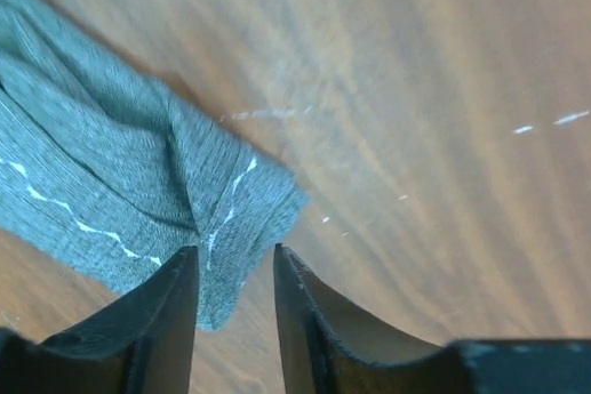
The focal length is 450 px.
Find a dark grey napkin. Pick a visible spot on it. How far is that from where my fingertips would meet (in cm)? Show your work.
Where the fingertips would meet: at (234, 255), depth ≈ 14.9 cm
Dark grey napkin: at (68, 147), depth ≈ 16.8 cm
Forward = object depth - fingertip depth = 16.8 - 14.9 = 1.9 cm
Right of the fingertips ≈ -6.3 cm
Down from the fingertips ≈ -3.8 cm
Straight-line distance = √(forward² + right² + down²) = √(1.9² + (-6.3)² + (-3.8)²) = 7.6 cm
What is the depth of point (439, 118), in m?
0.201
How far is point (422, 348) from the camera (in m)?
0.070
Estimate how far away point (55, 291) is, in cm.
22.0
